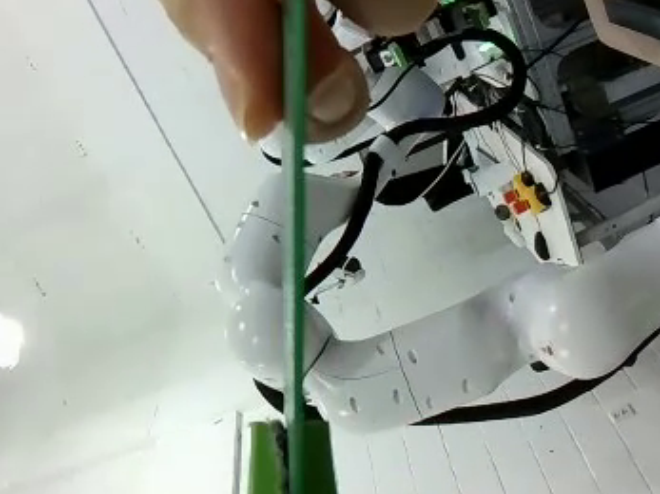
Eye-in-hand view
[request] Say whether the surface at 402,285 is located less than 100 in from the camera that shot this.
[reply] no
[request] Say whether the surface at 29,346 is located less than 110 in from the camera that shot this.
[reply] no
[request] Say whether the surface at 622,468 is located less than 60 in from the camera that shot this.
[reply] no
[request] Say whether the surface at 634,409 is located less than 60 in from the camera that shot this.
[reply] no
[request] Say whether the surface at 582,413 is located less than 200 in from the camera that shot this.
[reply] yes
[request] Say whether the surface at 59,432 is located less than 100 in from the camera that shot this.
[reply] no
